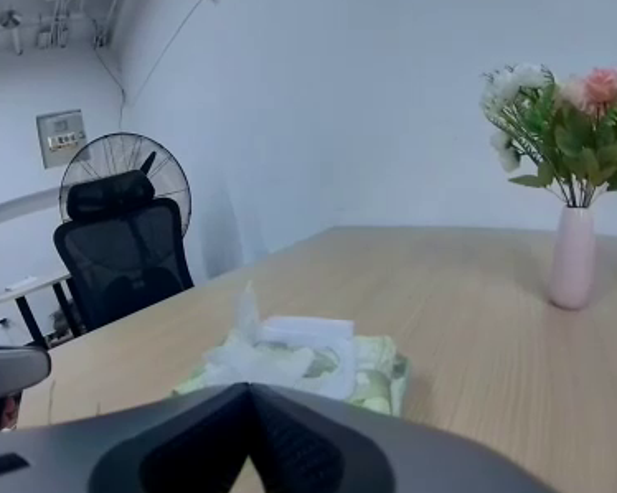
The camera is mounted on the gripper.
<question>Depth ordering question: pixel (477,233) in front of pixel (391,259) relative to the camera?</question>
<answer>No</answer>
<question>Can you tell me whether pixel (424,165) or pixel (47,198) is closer to the camera? Reply in plain English.</question>
<answer>Between pixel (424,165) and pixel (47,198), the one closer to the camera is pixel (424,165).</answer>
<question>Does pixel (238,142) lie beyond 70 centimeters of the camera?</question>
<answer>Yes</answer>
<question>Along the viewing direction, how far away is pixel (190,368)? Report lengths in centimetres. Reply in plain English.</question>
<answer>The z-distance from the camera to pixel (190,368) is 25.3 centimeters.</answer>
